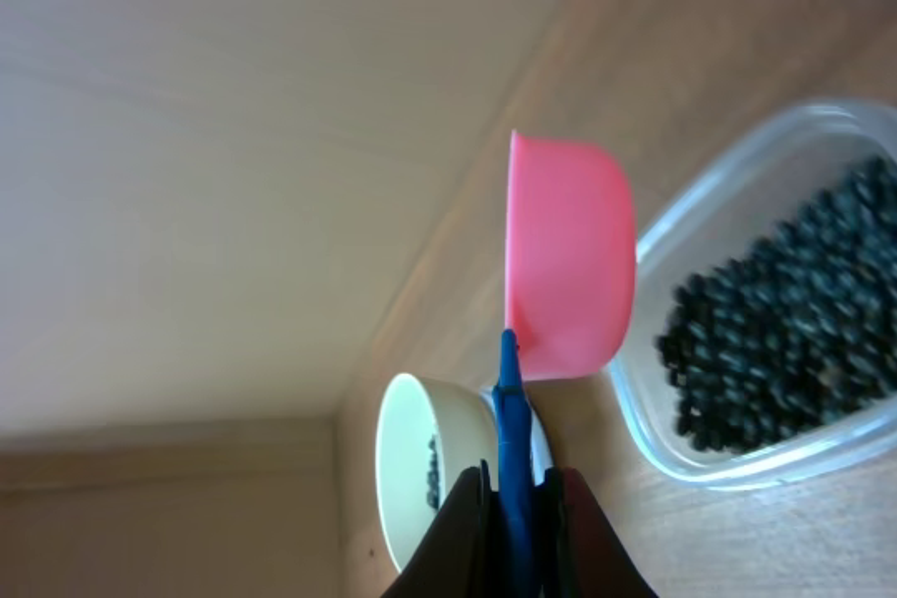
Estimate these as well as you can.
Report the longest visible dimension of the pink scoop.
Approximately 65 millimetres.

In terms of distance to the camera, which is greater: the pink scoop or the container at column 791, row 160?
The container is farther.

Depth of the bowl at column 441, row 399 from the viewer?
Roughly 417 millimetres.

